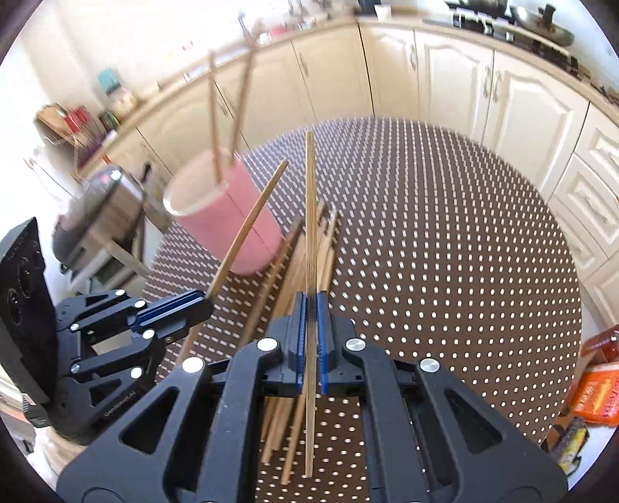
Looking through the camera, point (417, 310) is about 7.7 inches away.
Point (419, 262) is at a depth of 8.6 inches.
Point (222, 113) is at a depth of 39.4 inches.
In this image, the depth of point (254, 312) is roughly 9.6 inches.
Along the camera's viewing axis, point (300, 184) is 12.6 inches out.
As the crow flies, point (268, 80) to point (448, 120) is 37.1 inches.
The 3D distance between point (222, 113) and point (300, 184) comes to 38.7 inches.
